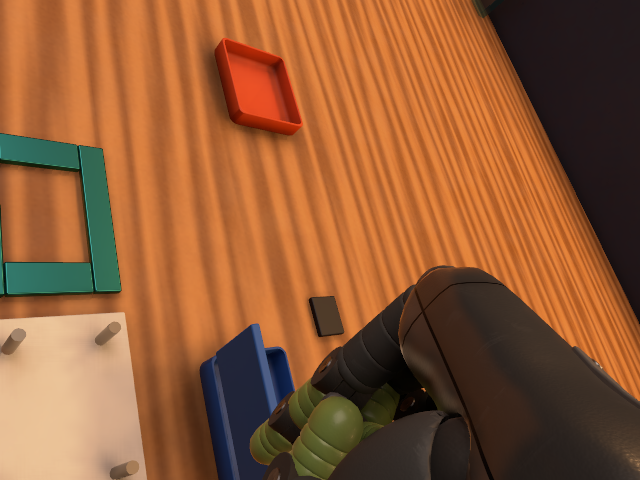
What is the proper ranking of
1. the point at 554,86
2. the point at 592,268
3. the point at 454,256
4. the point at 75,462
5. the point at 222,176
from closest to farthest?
the point at 75,462, the point at 222,176, the point at 454,256, the point at 592,268, the point at 554,86

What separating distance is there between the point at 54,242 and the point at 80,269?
0.036 m

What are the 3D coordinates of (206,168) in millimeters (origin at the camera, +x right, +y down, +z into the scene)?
(-139, -87, 617)

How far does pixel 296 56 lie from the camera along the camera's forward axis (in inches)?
33.47

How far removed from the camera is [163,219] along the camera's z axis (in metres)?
0.547

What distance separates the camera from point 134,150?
562 mm

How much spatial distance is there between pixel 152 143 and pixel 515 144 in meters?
1.034

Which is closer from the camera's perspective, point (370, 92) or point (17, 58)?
point (17, 58)

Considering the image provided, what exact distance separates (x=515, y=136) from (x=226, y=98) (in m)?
0.935

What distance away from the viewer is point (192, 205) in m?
0.580

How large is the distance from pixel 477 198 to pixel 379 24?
441mm

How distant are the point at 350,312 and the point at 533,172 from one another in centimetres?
87.6

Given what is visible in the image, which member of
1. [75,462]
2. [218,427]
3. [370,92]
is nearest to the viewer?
[75,462]

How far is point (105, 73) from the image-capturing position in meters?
0.583

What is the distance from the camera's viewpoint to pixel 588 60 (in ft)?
4.751

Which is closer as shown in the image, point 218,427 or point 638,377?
point 218,427

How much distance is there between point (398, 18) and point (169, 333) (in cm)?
99.2

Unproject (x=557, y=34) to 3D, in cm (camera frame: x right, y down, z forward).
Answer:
(71.4, -61.7, 151.7)

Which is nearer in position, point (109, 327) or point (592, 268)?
point (109, 327)

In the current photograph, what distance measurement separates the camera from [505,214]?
1100 mm

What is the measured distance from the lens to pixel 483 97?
1326 mm

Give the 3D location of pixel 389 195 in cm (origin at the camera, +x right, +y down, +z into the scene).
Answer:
(11.6, -7.5, 84.5)

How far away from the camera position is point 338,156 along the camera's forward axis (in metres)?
0.802
